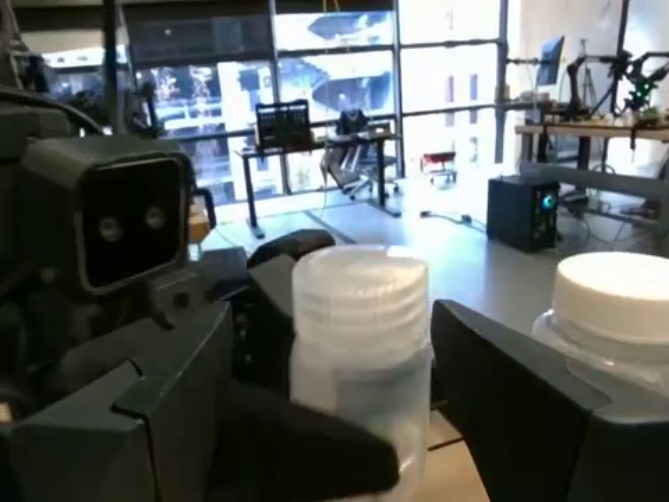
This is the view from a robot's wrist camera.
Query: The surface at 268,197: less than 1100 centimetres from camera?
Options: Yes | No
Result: Yes
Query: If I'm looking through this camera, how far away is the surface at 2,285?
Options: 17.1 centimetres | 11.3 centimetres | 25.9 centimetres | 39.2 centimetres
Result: 17.1 centimetres
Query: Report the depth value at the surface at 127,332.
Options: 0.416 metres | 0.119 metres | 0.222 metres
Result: 0.119 metres
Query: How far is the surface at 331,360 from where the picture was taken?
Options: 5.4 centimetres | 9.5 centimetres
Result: 9.5 centimetres
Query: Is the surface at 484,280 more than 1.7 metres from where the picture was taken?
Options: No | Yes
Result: Yes
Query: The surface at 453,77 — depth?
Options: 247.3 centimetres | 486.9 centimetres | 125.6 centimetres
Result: 486.9 centimetres
